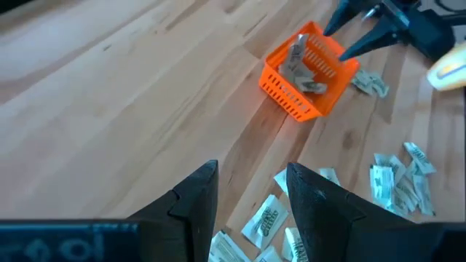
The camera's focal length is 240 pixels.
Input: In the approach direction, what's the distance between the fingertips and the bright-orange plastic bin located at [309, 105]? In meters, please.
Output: That'd be 0.216 m.
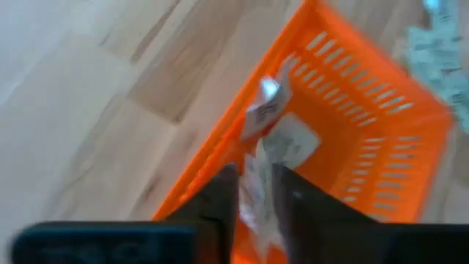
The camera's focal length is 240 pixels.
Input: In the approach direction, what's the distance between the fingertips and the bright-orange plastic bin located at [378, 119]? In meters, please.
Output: That'd be 0.064 m.
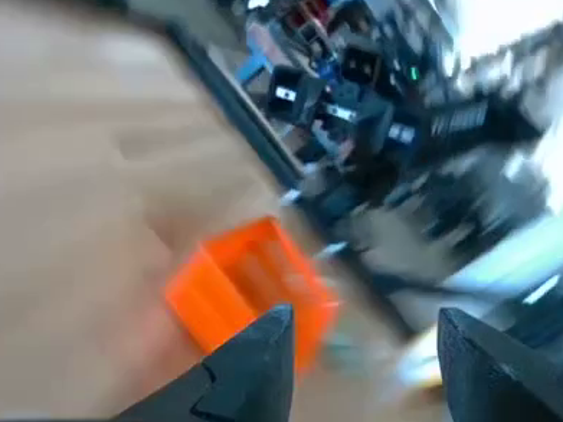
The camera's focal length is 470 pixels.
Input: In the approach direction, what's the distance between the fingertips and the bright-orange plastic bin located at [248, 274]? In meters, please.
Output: That'd be 0.320 m.
